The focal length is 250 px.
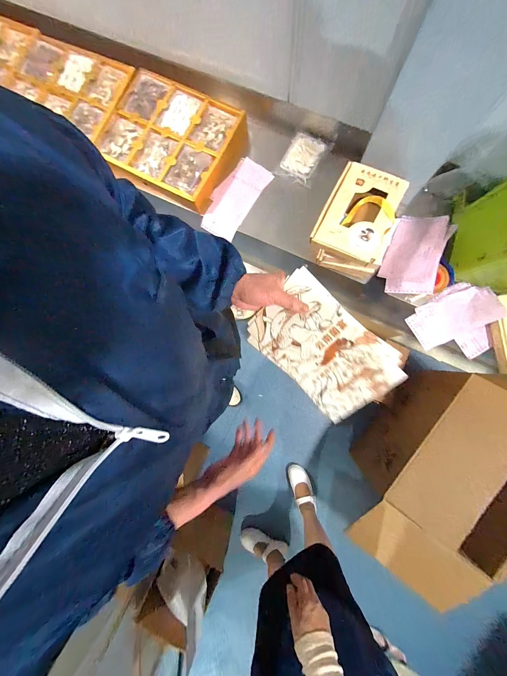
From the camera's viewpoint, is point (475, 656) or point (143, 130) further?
point (475, 656)

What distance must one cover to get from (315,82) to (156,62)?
0.616m

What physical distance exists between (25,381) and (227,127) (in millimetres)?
1100

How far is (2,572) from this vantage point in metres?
0.112

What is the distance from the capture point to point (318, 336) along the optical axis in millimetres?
368

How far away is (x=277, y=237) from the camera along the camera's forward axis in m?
0.913

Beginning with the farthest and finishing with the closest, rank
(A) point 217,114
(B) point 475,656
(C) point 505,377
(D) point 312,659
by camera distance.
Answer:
(B) point 475,656 → (A) point 217,114 → (C) point 505,377 → (D) point 312,659

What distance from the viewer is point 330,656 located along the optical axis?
1.374 ft

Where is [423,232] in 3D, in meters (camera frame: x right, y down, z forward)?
(0.580, -0.360, 0.838)

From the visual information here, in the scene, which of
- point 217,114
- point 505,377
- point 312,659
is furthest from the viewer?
point 217,114

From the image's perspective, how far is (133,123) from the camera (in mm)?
914

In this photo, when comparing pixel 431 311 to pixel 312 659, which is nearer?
pixel 312 659

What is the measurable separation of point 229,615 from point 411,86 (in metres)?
2.068

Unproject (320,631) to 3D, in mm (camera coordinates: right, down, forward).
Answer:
(120, 529, 442)

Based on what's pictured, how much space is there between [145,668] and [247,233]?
1.530 m

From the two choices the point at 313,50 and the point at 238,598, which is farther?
the point at 238,598

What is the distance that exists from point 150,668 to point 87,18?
7.421 feet

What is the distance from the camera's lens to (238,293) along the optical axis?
0.359 metres

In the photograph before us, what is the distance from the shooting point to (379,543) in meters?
0.816

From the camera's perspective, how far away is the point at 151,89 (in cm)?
91.2

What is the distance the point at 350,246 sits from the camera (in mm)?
679

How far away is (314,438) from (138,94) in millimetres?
1583

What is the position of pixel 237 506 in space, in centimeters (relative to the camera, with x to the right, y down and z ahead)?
(-7.6, 81.5, 118.6)
